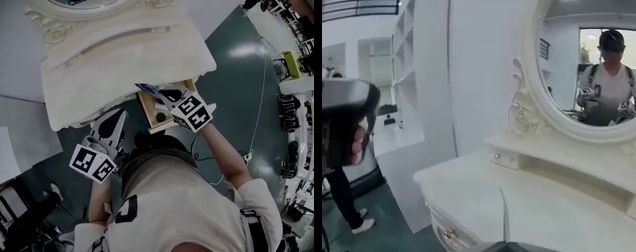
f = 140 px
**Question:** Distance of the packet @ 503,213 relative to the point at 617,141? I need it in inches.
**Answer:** 15.3 inches

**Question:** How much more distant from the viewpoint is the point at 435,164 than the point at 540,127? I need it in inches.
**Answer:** 24.4 inches

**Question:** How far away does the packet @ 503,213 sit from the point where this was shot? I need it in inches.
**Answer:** 11.8 inches

